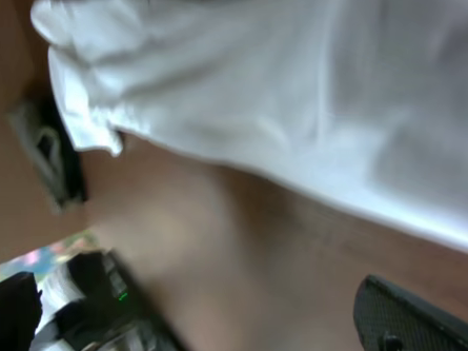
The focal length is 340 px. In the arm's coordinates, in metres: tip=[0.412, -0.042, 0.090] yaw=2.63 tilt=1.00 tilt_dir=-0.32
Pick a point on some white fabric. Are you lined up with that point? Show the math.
White fabric: at (344, 83)
Spot straight below the gripper: (407, 173)
Error right in the image ≈ -0.039 m
Error up in the image ≈ 0.026 m
Image right, in the arm's axes = (cos(yaw), sin(yaw)) = (cos(2.63), sin(2.63)) = (-0.872, 0.490)
Image up, in the arm's axes = (-sin(yaw), cos(yaw)) = (-0.490, -0.872)
Move = error right · image right + error up · image up = -0.039 · (-0.872, 0.490) + 0.026 · (-0.490, -0.872) = (0.021, -0.042) m
Goal = tip + move = (0.412, -0.042) + (0.021, -0.042) = (0.433, -0.084) m
Distance to move = √(0.021² + (-0.042)²) = 0.047 m
Lined up (within 0.02 m)? 0.047 ≥ 0.02, so no
